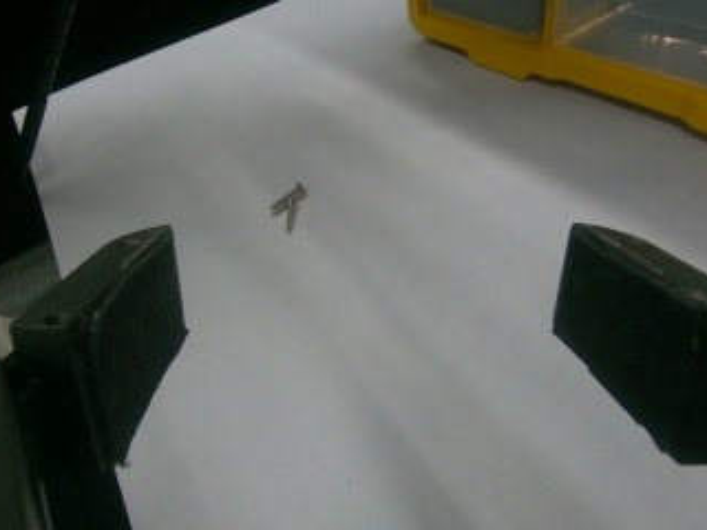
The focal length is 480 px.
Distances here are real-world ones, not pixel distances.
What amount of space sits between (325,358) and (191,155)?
220mm

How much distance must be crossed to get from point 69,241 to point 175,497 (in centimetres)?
20.5

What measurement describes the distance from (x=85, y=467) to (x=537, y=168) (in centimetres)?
26.5

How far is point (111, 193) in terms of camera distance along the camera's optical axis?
1.115 feet

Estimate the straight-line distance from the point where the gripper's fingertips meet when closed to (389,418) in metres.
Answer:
0.09

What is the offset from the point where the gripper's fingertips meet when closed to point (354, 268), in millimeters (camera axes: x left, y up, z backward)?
(4, 5, -134)

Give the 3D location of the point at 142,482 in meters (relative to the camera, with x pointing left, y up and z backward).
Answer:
(0.084, -0.087, -0.187)

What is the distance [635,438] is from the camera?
16.6cm

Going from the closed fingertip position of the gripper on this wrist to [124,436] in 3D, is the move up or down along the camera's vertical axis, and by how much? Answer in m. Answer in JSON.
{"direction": "down", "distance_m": 0.020}

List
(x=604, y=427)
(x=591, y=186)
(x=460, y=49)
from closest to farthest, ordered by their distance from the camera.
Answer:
1. (x=604, y=427)
2. (x=591, y=186)
3. (x=460, y=49)

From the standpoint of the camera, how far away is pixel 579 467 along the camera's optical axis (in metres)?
0.16

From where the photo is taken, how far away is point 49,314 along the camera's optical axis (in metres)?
0.07

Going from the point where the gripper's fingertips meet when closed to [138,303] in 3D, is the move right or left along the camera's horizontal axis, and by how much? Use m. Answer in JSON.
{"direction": "left", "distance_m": 0.041}

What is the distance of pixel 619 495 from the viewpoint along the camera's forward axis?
6.07 inches

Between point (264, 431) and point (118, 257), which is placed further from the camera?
point (264, 431)

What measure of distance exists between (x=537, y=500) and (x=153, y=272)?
0.14m

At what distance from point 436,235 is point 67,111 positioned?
0.41 meters

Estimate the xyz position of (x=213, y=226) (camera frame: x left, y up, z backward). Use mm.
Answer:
(87, 24, -293)

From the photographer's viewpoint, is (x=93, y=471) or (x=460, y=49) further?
(x=460, y=49)

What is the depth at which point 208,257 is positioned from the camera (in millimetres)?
273

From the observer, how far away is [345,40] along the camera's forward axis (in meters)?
0.45

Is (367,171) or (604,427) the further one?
(367,171)

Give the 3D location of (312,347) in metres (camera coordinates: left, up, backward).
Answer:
(0.019, -0.037, -0.216)

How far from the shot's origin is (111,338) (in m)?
0.07

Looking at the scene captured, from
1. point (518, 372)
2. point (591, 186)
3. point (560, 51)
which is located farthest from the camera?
point (560, 51)

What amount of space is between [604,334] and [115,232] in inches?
11.75

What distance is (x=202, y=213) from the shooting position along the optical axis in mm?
303
